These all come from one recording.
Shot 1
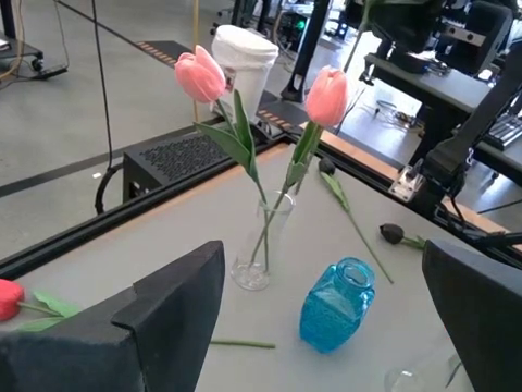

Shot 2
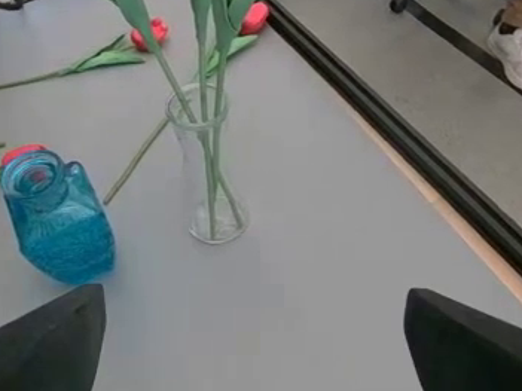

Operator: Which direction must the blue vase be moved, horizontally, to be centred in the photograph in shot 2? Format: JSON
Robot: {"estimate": "right"}
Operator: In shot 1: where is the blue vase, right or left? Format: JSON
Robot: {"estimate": "right"}
